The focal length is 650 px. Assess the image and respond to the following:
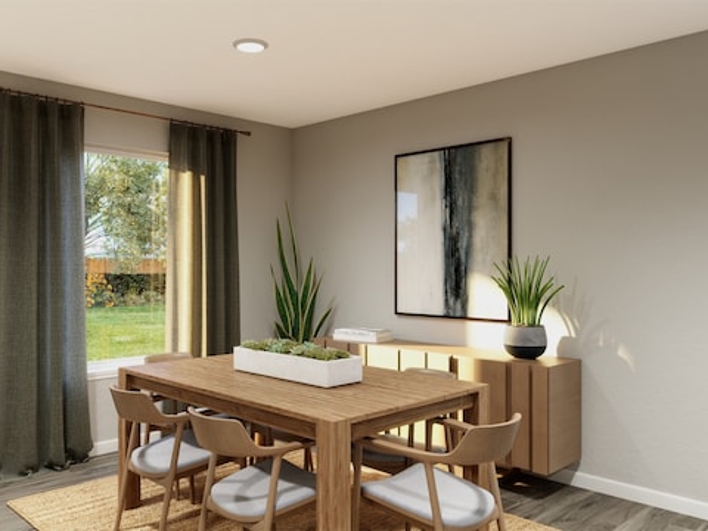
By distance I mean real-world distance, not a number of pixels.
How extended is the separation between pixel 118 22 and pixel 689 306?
129 inches

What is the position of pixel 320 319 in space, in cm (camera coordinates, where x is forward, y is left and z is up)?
(544, 28, -45)

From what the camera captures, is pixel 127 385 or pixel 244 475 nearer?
pixel 244 475

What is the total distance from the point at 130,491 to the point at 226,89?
104 inches

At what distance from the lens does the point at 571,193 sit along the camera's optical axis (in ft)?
13.0

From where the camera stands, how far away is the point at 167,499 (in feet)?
9.08

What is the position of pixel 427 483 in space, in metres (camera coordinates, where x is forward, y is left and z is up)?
(2.41, -0.27, -0.80)

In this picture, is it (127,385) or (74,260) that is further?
(74,260)

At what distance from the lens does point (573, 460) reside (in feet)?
12.6

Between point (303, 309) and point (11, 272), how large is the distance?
223 cm

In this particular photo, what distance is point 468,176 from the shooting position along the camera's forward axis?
14.5 feet

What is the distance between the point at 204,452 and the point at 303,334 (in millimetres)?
2298

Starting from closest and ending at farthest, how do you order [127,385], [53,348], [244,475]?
[244,475] → [127,385] → [53,348]

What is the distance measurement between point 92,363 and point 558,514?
3.17 meters

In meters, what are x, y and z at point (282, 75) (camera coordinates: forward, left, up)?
(4.10, 0.46, 1.21)

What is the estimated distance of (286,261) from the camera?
5.64 m

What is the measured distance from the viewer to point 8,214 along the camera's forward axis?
12.6 ft

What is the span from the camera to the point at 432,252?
15.2 feet

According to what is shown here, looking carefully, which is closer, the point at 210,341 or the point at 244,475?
the point at 244,475

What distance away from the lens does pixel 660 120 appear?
3.60 meters

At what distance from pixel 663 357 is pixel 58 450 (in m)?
3.61

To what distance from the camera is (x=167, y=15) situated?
3074 millimetres

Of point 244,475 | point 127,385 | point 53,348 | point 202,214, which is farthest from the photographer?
point 202,214
